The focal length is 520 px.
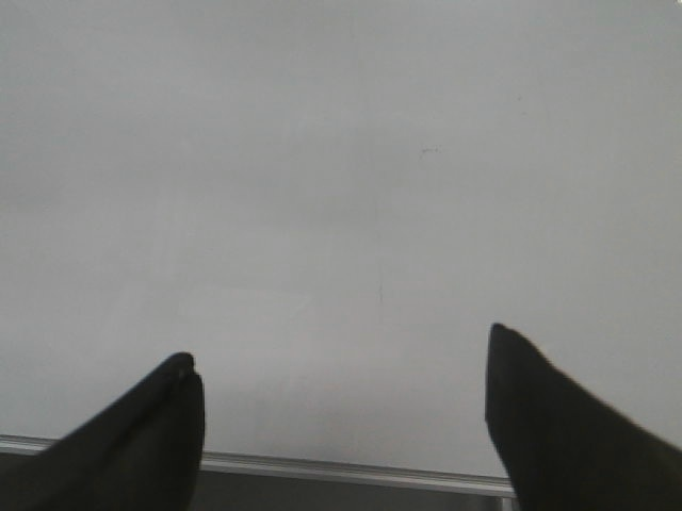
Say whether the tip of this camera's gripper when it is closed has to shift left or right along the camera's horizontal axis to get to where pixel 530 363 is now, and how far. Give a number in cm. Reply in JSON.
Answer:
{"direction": "right", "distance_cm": 3.5}

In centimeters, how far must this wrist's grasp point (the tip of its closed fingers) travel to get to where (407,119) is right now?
19.9

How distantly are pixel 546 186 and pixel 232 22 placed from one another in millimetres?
192

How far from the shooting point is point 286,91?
28.5 cm

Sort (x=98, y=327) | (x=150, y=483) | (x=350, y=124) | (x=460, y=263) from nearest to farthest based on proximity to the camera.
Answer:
(x=150, y=483) → (x=350, y=124) → (x=460, y=263) → (x=98, y=327)

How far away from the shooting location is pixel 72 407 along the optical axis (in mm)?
391

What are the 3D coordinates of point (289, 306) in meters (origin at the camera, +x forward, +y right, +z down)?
(0.342, -0.036, 0.041)

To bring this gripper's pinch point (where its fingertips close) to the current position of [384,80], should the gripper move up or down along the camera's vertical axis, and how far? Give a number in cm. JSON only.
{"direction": "up", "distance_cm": 11.9}

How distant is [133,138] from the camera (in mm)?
305

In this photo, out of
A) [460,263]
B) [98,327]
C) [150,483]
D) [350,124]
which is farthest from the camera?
[98,327]

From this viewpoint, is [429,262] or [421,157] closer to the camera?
[421,157]

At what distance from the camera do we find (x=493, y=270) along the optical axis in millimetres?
320

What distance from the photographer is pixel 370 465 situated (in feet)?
1.272

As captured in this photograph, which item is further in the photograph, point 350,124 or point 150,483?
point 350,124

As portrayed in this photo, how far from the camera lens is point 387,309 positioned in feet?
1.103

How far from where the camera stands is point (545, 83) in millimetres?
274

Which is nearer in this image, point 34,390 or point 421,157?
point 421,157

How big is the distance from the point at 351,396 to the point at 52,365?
0.704 ft

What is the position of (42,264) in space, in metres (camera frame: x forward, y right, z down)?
(0.345, -0.198, 0.013)

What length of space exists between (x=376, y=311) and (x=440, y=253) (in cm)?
5.7

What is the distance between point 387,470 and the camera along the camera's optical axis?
0.388 m

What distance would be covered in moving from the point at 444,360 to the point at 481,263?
0.074 meters

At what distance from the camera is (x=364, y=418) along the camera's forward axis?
0.372 m

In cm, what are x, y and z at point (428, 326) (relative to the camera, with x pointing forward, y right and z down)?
(33.9, 5.5, 5.3)

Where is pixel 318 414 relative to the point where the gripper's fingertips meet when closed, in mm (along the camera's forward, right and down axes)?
(258, -20, 91)

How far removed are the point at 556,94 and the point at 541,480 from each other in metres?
0.233

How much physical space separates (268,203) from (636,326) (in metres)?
0.242
